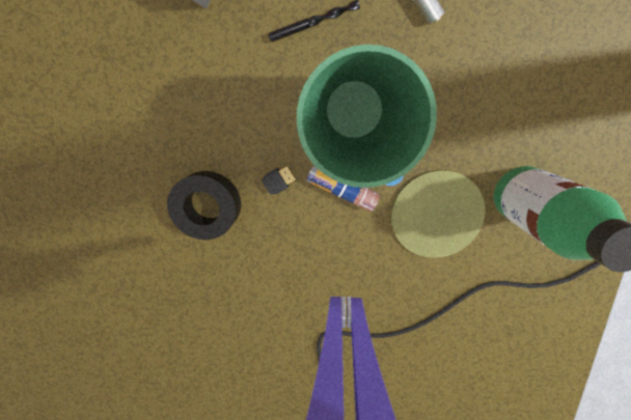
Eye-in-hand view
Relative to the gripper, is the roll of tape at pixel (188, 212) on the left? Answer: yep
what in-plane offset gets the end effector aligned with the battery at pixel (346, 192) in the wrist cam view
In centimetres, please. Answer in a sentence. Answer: Relative to where the gripper currently aims, the battery at pixel (346, 192) lies 0.3 centimetres right and 1.7 centimetres up.
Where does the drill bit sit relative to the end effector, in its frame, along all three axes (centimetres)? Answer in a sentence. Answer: I can touch the drill bit with my fingertips by moving 2.5 centimetres left, 15.2 centimetres up and 14.4 centimetres forward.
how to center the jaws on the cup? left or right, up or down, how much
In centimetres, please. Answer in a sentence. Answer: The horizontal and vertical correction to target the cup is 2.0 centimetres right and 8.0 centimetres up.
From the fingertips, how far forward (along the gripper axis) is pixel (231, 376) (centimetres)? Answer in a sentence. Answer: Along the gripper's pointing direction, pixel (231, 376) lies ahead of the fingertips by 14.3 centimetres.
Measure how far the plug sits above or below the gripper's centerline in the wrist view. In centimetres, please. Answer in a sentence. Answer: To line the gripper up with the plug in its own frame, it must move 2.6 centimetres up.
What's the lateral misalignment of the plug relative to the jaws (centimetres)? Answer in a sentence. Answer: I need to move sideways to line up with the plug, and the move is 5.7 centimetres left.
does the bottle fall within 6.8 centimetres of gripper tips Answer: nope
